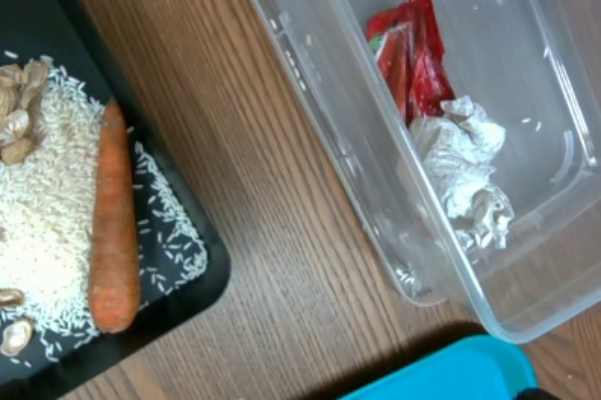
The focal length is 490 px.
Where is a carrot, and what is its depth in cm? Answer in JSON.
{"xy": [115, 282], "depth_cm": 26.3}
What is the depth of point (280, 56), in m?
0.300
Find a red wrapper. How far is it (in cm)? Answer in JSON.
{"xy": [401, 28], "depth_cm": 29.0}
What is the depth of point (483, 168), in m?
0.267
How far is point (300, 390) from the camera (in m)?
0.331
